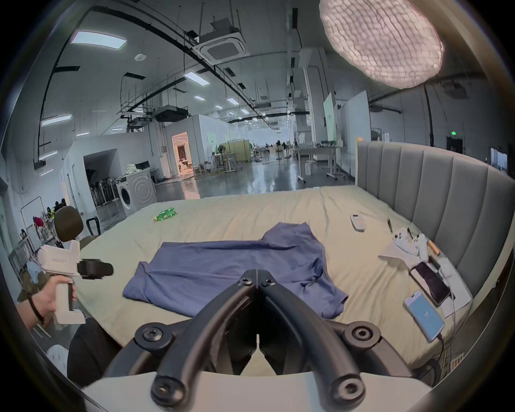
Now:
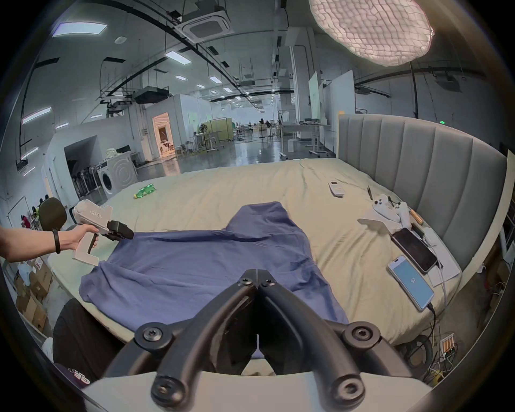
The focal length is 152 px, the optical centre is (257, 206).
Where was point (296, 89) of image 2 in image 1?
[311, 110]
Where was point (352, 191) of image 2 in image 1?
[372, 224]
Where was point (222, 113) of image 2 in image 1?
[240, 134]
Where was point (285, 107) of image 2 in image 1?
[301, 128]
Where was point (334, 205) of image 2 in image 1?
[355, 240]
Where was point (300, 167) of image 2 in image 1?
[320, 197]
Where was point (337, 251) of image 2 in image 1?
[358, 290]
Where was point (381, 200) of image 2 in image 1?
[401, 234]
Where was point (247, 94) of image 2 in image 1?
[263, 116]
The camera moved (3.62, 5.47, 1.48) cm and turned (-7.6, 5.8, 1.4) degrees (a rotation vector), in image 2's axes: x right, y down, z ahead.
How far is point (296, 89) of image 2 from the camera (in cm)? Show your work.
Match in image 1: (311, 110)
Lens distortion: too large to triangulate
Estimated depth ~ 459.8 cm
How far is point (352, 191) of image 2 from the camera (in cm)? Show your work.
Match in image 1: (372, 224)
Lens distortion: too large to triangulate
Estimated depth ~ 57.9 cm
